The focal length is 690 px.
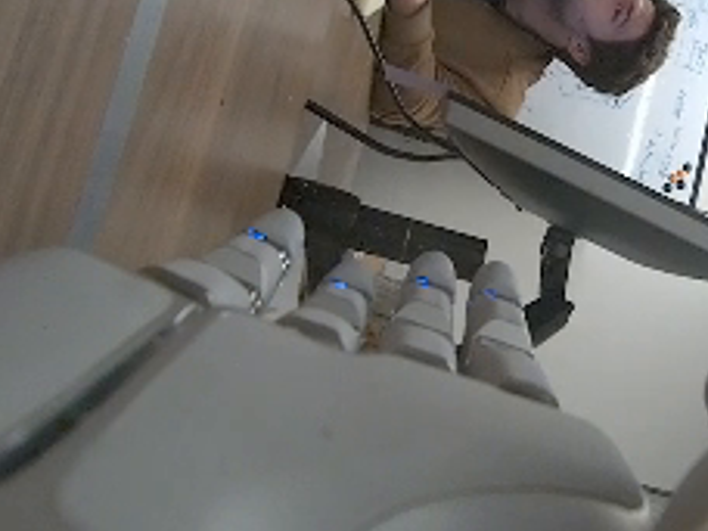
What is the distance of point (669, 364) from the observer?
2.143 meters

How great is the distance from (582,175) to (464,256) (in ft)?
0.393

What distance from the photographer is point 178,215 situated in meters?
0.335

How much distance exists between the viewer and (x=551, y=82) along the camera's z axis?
6.332 ft

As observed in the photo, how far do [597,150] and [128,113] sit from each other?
1851 mm

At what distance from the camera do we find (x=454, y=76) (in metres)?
1.254

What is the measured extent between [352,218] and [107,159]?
30.5 centimetres

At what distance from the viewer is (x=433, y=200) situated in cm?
222.9

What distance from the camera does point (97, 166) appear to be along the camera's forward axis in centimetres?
25.2

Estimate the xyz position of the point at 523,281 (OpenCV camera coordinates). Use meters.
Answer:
(0.551, 0.051, 2.201)

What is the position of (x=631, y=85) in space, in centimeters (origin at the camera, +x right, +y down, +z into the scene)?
(53.6, -32.3, 123.7)

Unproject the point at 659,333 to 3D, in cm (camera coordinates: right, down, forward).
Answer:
(100.7, 22.1, 214.3)

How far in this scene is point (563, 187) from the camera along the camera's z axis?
1.854 feet

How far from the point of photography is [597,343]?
2175mm

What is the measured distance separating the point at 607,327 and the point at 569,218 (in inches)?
67.05

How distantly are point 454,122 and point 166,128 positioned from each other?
312 mm

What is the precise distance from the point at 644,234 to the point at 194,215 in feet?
1.261

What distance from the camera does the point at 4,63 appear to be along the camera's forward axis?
191 millimetres
